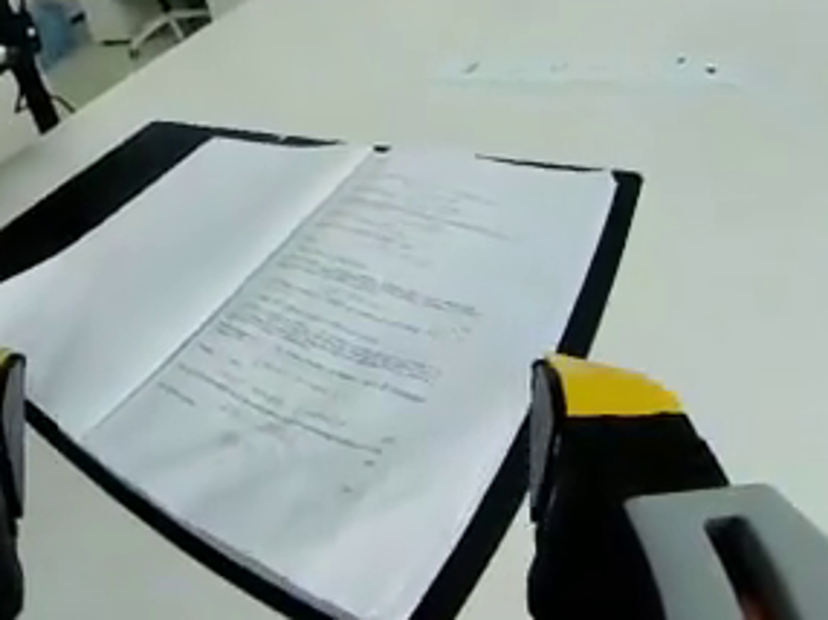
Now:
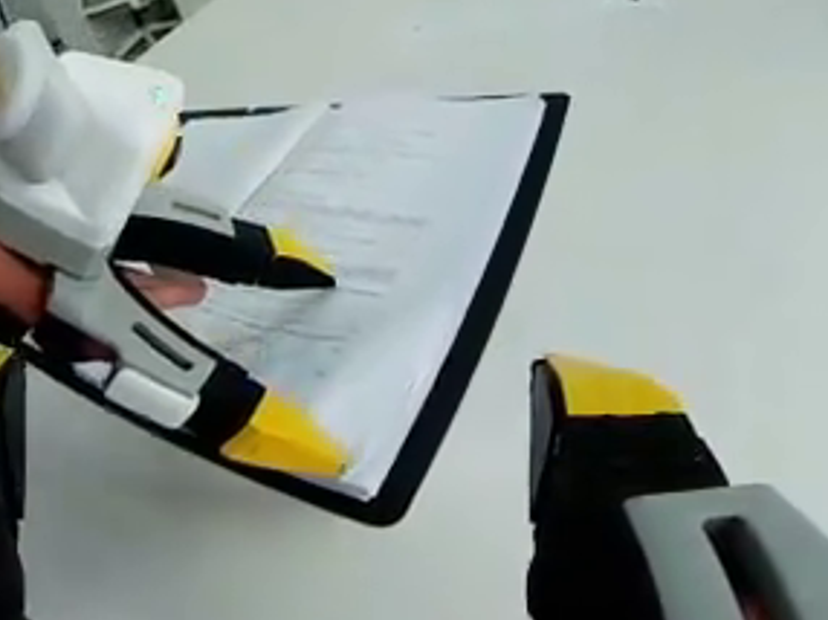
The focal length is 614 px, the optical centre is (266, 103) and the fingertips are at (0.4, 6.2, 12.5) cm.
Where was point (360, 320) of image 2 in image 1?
[397, 428]
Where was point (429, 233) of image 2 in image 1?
[482, 328]
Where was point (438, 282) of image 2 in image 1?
[488, 392]
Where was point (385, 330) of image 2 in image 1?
[424, 445]
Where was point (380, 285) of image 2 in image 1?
[422, 386]
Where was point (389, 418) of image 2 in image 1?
[420, 557]
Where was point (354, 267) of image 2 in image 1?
[394, 359]
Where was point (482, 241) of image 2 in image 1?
[541, 348]
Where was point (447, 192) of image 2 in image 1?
[504, 279]
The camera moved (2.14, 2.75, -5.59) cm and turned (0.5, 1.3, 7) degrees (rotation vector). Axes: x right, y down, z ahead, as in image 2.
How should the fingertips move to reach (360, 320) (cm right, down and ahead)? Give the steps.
In image 1: (397, 428)
Lens distortion: too large to triangulate
Estimated depth ≈ 29.4 cm
Right of the camera ≈ 4.7 cm
Down from the camera ≈ 10.9 cm
Offset = (right, down, depth) - fingertips = (4.7, 10.9, 29.4) - (0.4, 6.2, 12.5) = (4.3, 4.7, 16.9) cm
Between the fingers? no
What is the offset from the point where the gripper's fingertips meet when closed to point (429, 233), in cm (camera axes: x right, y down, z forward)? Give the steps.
In image 1: (482, 328)
Lens distortion: too large to triangulate
Estimated depth ≈ 33.6 cm
Right of the camera ≈ 9.3 cm
Down from the camera ≈ 7.4 cm
Offset = (right, down, depth) - fingertips = (9.3, 7.4, 33.6) - (0.4, 6.2, 12.5) = (8.9, 1.2, 21.1) cm
Between the fingers? no
